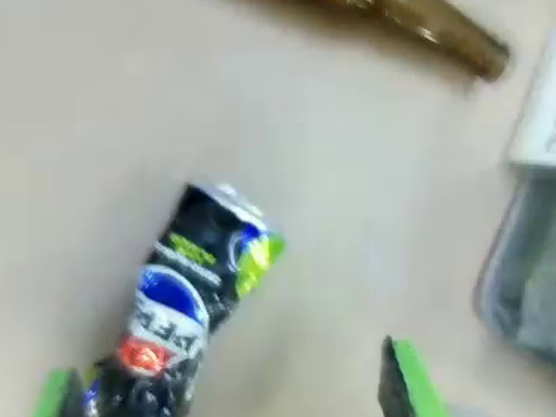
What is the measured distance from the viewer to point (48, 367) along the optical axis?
26.4 centimetres

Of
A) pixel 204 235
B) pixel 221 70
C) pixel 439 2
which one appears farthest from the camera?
pixel 221 70

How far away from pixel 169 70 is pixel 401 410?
21.7cm

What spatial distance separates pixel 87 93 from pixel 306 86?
11.9 centimetres

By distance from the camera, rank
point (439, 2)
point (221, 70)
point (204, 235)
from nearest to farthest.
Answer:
point (204, 235), point (439, 2), point (221, 70)

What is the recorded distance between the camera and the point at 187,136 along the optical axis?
0.28 metres

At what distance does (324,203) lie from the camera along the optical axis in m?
0.28

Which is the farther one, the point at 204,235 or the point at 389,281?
the point at 389,281

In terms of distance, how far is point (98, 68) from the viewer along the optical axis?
0.28 metres

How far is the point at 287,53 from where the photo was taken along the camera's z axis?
285 millimetres

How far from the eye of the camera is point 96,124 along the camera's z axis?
0.897 feet

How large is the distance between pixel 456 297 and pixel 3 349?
253 mm

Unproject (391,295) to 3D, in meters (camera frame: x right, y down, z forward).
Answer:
(0.062, 0.046, 0.283)

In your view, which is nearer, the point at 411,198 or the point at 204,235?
the point at 204,235

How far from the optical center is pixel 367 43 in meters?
0.29

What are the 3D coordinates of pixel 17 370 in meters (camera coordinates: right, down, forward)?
(-0.143, 0.090, 0.263)

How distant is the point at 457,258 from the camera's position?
28.8 cm

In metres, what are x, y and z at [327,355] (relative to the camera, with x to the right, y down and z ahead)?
(0.027, 0.078, 0.279)

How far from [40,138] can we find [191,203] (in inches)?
4.21

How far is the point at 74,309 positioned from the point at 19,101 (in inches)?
4.72

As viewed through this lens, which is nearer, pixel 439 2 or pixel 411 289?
pixel 439 2

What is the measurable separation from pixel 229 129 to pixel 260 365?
12.6cm

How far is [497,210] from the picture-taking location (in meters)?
0.29
